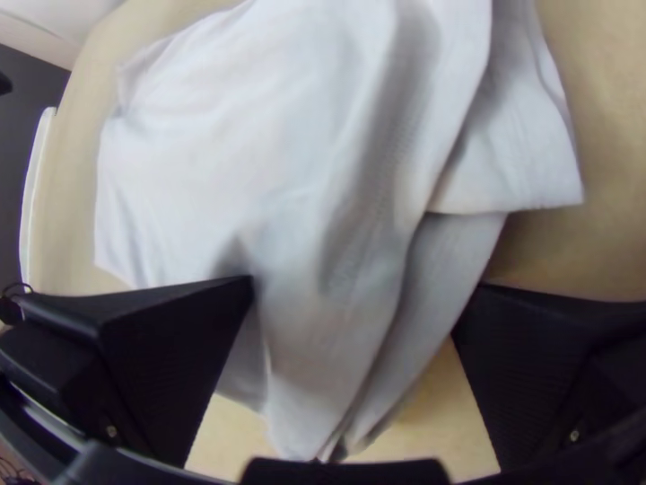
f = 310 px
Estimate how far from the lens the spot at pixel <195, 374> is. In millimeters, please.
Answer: 72mm
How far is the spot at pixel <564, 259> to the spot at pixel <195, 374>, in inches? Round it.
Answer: 5in
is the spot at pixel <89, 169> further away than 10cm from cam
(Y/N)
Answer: Y
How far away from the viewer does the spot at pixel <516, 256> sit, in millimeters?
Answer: 102mm
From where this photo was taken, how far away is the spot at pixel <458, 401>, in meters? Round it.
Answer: 0.11m
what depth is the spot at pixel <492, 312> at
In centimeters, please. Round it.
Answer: 7cm
